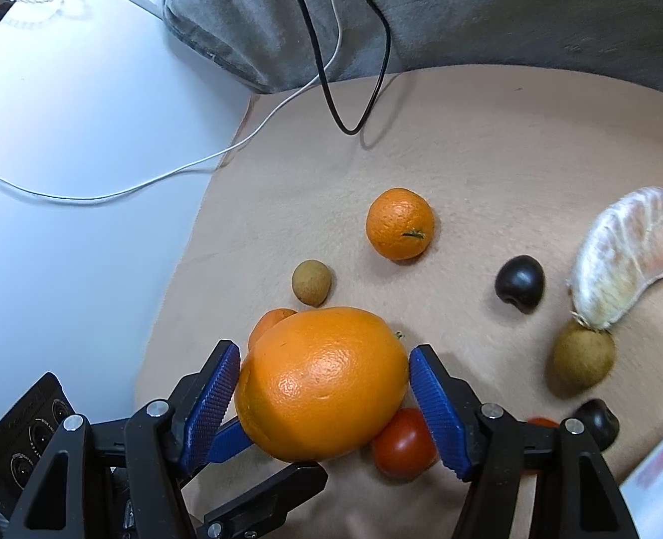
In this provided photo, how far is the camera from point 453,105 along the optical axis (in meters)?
0.174

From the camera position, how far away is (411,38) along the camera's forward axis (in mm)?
176

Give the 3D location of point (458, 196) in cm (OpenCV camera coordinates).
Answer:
(7.0, -4.0, 15.6)

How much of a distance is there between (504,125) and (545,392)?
14.4 centimetres

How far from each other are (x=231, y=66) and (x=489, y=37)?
0.281m

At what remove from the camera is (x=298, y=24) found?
20.4 centimetres

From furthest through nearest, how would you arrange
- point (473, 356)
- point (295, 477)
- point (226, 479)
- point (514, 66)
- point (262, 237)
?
point (262, 237) > point (226, 479) > point (514, 66) > point (473, 356) > point (295, 477)

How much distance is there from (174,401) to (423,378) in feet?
0.263

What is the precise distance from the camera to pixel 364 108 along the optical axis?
228 millimetres

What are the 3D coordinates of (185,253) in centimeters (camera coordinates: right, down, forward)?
(-17.6, -1.9, 34.4)

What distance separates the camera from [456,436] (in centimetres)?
6.9

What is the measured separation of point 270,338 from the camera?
0.114m

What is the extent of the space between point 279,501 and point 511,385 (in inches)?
4.21

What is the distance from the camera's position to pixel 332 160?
0.229 m

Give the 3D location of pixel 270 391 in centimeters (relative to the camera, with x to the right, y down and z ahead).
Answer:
(-2.0, 4.1, 9.7)

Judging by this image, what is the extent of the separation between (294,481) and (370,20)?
0.282 m

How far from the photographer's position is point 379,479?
0.130 meters

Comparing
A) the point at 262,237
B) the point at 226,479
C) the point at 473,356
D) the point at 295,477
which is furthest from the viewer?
the point at 262,237

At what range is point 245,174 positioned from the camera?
0.309m

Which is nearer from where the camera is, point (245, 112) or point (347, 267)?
point (347, 267)

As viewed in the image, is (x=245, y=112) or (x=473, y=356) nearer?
(x=473, y=356)

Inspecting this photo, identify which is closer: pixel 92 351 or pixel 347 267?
pixel 347 267

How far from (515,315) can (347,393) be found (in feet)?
0.277
